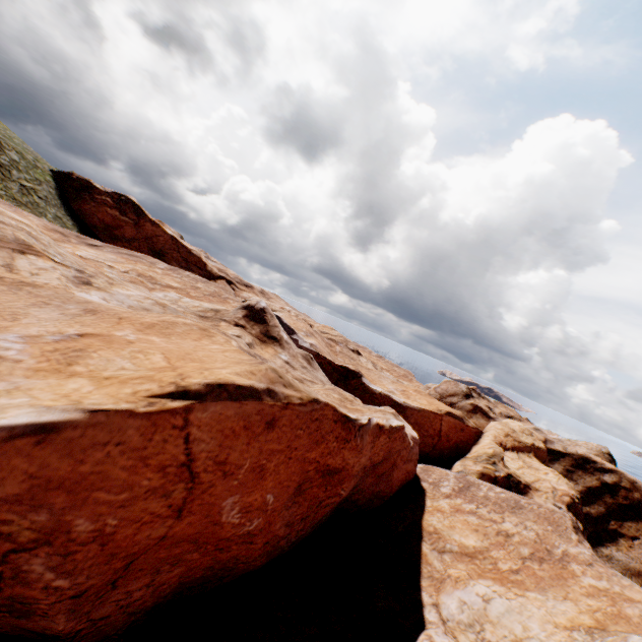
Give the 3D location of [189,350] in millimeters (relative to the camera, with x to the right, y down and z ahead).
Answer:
(-4159, 959, 10262)

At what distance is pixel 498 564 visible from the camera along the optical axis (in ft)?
53.4

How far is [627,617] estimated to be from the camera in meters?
13.3

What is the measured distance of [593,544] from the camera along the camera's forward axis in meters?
34.1

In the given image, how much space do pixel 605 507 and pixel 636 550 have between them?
12.9ft

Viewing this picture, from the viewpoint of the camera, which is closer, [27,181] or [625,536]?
[625,536]

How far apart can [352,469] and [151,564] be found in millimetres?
8044

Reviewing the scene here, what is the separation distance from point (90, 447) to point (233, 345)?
21.5ft

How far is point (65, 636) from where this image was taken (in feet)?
26.2

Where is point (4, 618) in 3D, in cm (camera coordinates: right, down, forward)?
(-695, 653, 713)

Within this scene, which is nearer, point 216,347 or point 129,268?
point 216,347

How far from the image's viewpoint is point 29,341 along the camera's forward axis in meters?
7.98

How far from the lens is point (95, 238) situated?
142ft

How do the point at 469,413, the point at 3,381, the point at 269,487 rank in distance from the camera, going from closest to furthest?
the point at 3,381 → the point at 269,487 → the point at 469,413

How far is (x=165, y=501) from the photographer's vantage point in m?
7.53

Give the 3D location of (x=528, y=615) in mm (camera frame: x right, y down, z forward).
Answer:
(8655, 12271, 13599)

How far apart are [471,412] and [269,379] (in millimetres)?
46653

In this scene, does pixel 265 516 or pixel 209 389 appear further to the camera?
pixel 265 516

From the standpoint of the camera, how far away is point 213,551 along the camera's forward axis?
389 inches

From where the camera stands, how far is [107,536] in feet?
22.9

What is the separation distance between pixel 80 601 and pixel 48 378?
5251 millimetres

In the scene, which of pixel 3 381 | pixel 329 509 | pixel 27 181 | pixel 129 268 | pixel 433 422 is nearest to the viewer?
pixel 3 381

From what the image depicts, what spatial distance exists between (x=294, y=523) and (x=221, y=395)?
8065 millimetres
